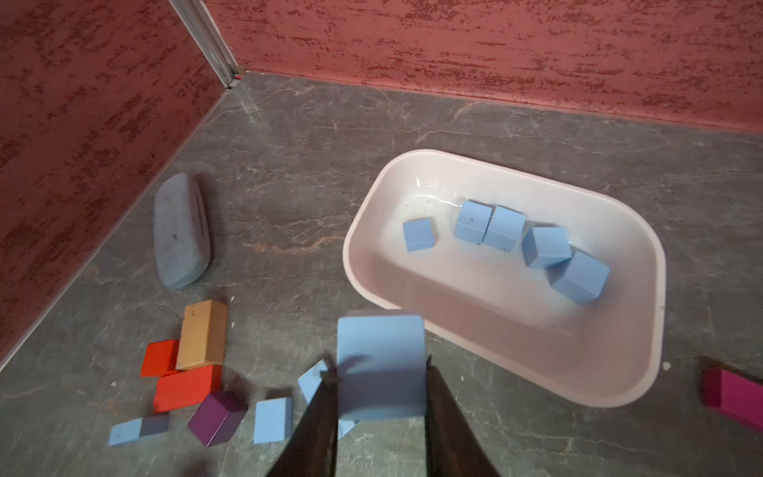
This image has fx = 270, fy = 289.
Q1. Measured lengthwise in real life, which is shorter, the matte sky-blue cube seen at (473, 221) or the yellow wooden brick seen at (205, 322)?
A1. matte sky-blue cube

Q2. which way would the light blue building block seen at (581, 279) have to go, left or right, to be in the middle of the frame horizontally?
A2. left

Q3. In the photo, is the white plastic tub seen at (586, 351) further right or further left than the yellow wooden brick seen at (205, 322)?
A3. right

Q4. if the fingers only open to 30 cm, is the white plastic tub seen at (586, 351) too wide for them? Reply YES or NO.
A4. NO.

